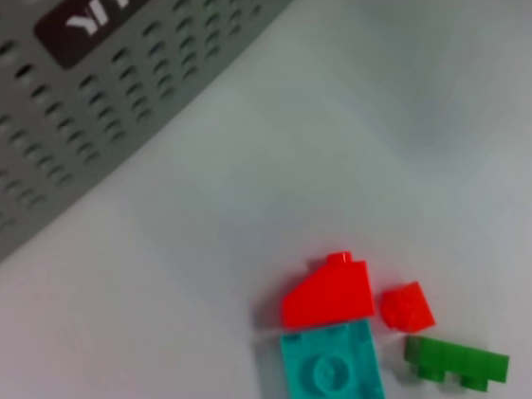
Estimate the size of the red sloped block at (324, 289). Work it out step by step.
True size ~ 3.0 cm
Edges: (285, 298), (369, 281)
Apparent size = sqrt((369 - 285)**2 + (298 - 281)**2) = 86 px
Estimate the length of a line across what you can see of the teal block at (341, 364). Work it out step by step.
True size ~ 3.1 cm
Edges: (287, 375), (376, 358)
Apparent size = sqrt((376 - 287)**2 + (375 - 358)**2) = 91 px
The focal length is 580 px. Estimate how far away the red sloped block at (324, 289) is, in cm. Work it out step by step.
Depth = focal length * true size / apparent size = 580 * 3.0 / 86 = 20.2 cm
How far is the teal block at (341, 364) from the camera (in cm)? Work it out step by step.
Depth = focal length * true size / apparent size = 580 * 3.1 / 91 = 19.8 cm
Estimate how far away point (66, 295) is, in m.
0.203
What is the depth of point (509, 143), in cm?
23.5
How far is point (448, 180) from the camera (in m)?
0.228
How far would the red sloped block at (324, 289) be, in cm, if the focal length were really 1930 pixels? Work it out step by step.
Depth = focal length * true size / apparent size = 1930 * 3.0 / 86 = 67.3 cm
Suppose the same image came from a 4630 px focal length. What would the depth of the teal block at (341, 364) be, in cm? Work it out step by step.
Depth = focal length * true size / apparent size = 4630 * 3.1 / 91 = 157.7 cm
